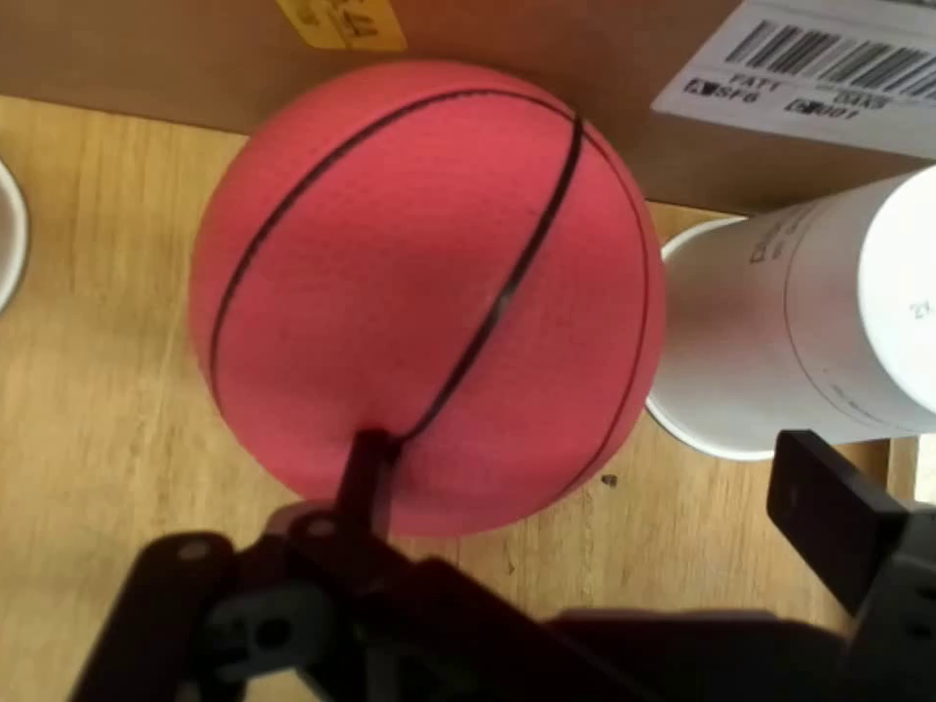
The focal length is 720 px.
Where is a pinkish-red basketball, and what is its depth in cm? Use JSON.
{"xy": [428, 283], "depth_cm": 14.0}
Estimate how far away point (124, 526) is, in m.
0.238
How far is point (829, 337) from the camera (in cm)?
15.9
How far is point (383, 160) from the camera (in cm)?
14.0
